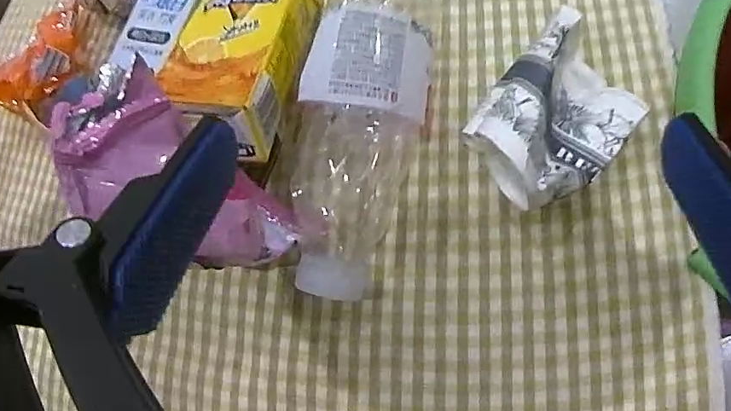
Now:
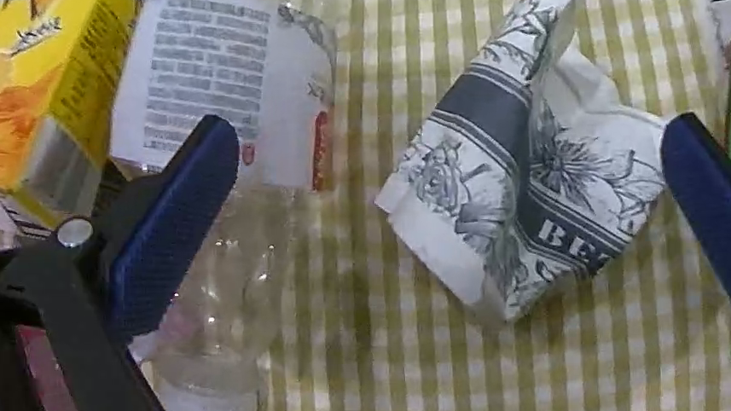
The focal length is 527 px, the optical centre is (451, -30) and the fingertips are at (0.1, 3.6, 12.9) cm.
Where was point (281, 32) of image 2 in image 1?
[412, 34]
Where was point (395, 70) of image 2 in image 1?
[470, 70]
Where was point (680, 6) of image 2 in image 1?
[649, 37]
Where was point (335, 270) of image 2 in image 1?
[426, 195]
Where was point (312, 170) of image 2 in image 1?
[423, 123]
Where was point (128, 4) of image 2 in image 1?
[298, 16]
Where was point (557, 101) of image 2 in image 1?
[569, 85]
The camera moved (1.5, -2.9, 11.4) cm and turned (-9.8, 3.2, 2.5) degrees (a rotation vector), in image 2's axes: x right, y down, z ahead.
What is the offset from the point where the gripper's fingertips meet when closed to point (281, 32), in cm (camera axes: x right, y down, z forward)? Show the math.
Match in image 1: (412, 34)
Lens distortion: too large to triangulate
Depth ≈ 14.1 cm
Right of the camera ≈ -4.8 cm
Down from the camera ≈ 1.7 cm
Offset = (right, down, depth) - fingertips = (-4.8, 1.7, 14.1) - (0.1, 3.6, 12.9) = (-4.9, -1.9, 1.2) cm
Between the fingers? no
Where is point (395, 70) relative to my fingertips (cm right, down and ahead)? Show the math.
Match in image 1: (470, 70)
Lens distortion: small
Corrected for the turn = (470, 70) rotated by (9.8, -3.2, -2.5) degrees = (443, -22)
Shift in y = -22 - 70 = -92 px
Pixels from centre = -22 - (-30) = 8 px
Depth = (focal length · move down - pixels from centre · move ahead) / shift = (527 · (-2.9) - 8 · 11.4) / (-92) = (-1528.3 - 91.2) / (-92) = -1619.5 / (-92) = 17.6 cm
Right of the camera = (x - centre x) · depth / focal length = (395 - 451) · 17.6 / 527 = -1.9 cm
Down from the camera = (y - centre y) · depth / focal length = (70 - (-30)) · 17.6 / 527 = 3.3 cm
Offset = (right, down, depth) - fingertips = (-1.9, 3.3, 17.6) - (0.1, 3.6, 12.9) = (-2.0, -0.3, 4.7) cm
Between the fingers? no
